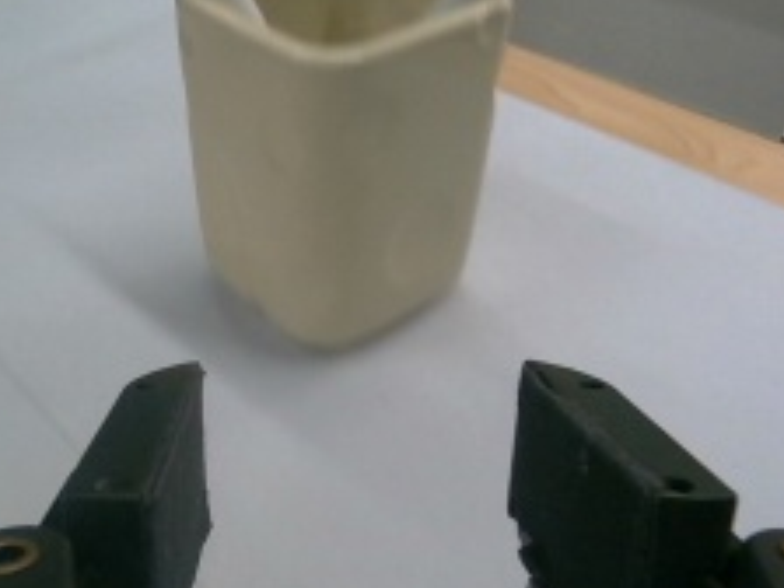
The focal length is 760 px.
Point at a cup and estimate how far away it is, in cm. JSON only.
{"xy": [341, 148], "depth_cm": 20.5}
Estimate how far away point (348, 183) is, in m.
0.213
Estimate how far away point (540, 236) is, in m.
0.317
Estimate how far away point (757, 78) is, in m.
1.476
